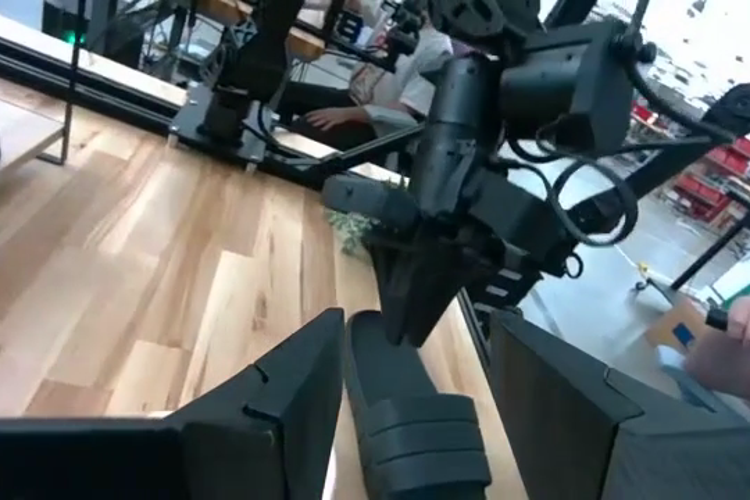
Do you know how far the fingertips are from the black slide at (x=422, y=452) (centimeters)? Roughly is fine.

27

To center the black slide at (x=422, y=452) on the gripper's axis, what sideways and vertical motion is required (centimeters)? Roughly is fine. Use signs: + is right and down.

(2, 20)

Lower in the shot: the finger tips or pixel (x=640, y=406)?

pixel (x=640, y=406)

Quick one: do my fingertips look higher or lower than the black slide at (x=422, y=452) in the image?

higher

